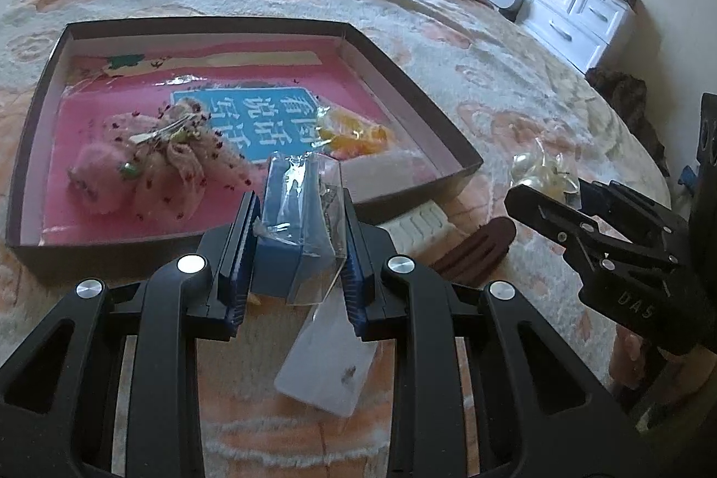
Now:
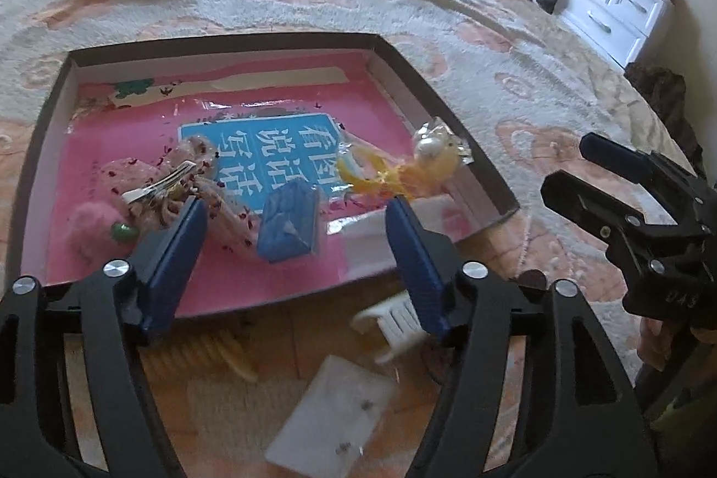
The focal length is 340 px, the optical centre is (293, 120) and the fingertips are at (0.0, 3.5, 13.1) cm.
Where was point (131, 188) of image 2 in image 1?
[136, 133]
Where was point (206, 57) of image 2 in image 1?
[194, 36]
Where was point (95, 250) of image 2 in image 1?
[101, 186]
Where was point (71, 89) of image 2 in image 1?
[66, 59]
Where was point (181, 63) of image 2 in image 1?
[170, 41]
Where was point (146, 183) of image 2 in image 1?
[150, 130]
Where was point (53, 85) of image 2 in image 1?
[52, 53]
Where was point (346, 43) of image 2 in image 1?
[320, 30]
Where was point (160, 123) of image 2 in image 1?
[153, 90]
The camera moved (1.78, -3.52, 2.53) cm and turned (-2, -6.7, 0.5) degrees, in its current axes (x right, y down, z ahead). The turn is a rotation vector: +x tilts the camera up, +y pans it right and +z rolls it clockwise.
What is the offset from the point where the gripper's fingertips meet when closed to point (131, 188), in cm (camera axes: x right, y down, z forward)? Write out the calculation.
In image 1: (136, 133)
Lens distortion: too large to triangulate
Depth ≈ 17.1 cm
Right of the camera ≈ -9.1 cm
Down from the camera ≈ 3.8 cm
Offset = (right, down, depth) - fingertips = (-9.1, 3.8, 17.1) - (0.0, 3.5, 13.1) = (-9.1, 0.3, 4.0) cm
Would closing now pinch that exact spot? no
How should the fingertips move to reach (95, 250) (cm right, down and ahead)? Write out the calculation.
In image 1: (101, 186)
Lens distortion: too large to triangulate
Depth ≈ 13.9 cm
Right of the camera ≈ -9.8 cm
Down from the camera ≈ 6.5 cm
Offset = (right, down, depth) - fingertips = (-9.8, 6.5, 13.9) - (0.0, 3.5, 13.1) = (-9.8, 3.0, 0.8) cm
Would closing now pinch that exact spot? no
